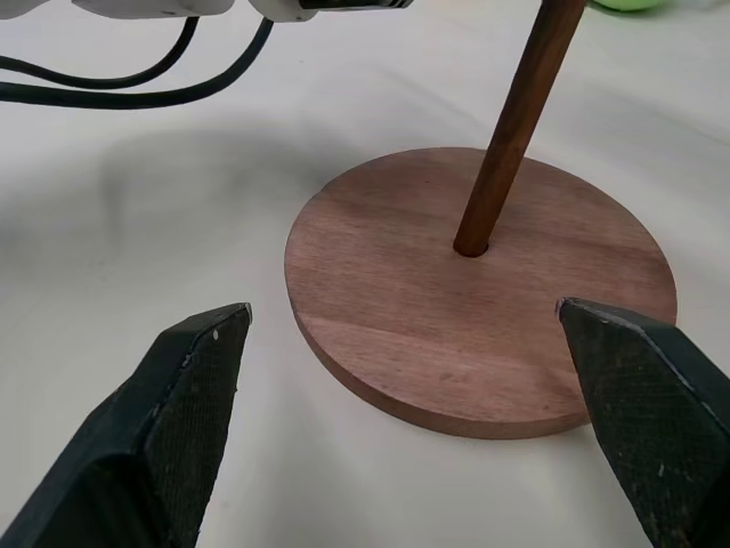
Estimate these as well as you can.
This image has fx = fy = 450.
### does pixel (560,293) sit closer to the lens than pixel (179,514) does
no

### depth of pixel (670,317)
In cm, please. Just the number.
14.6

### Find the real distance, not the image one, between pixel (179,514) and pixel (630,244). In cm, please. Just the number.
17.3

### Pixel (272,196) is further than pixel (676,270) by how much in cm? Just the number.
4.0

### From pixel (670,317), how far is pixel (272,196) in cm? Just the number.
16.8

